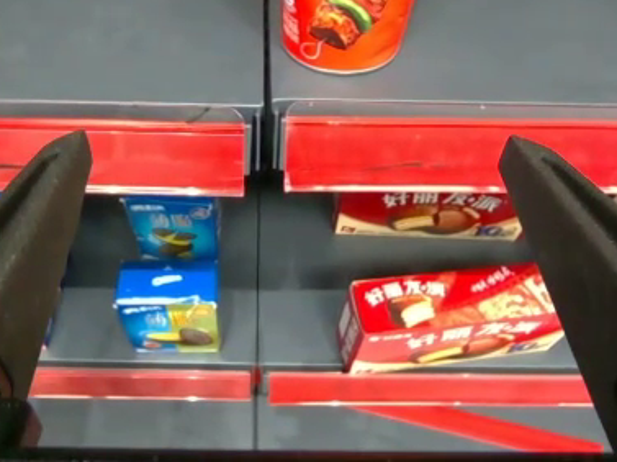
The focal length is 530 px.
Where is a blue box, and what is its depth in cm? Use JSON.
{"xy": [167, 295], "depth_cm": 48.9}
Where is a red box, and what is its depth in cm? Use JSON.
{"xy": [429, 320], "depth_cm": 49.8}
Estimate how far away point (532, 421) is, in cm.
81.7
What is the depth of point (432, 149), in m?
0.270
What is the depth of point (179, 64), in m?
0.282
